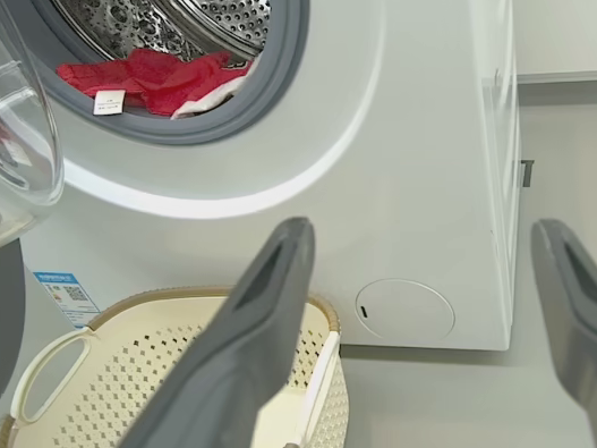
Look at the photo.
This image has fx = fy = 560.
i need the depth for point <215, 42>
71.4 cm

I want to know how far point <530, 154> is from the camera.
81.8 cm

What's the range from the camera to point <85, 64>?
55.7 cm

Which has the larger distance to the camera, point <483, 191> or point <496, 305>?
point <496, 305>

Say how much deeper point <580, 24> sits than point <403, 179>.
37.3 cm

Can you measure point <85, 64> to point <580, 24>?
70.8 cm

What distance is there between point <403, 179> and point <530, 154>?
46.5 cm

